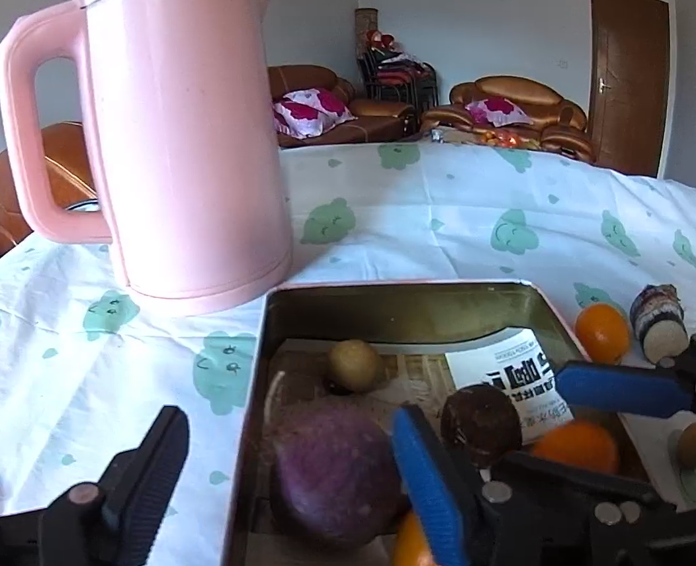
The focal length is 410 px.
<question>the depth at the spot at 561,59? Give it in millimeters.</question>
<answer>3238 mm</answer>
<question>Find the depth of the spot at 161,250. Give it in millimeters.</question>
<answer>241 mm</answer>
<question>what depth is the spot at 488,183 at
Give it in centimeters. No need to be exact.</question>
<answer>39 cm</answer>
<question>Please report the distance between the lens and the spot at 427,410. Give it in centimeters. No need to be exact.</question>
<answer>19 cm</answer>
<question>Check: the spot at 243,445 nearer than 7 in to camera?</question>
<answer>Yep</answer>
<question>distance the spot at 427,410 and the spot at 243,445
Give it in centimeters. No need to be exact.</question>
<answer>10 cm</answer>
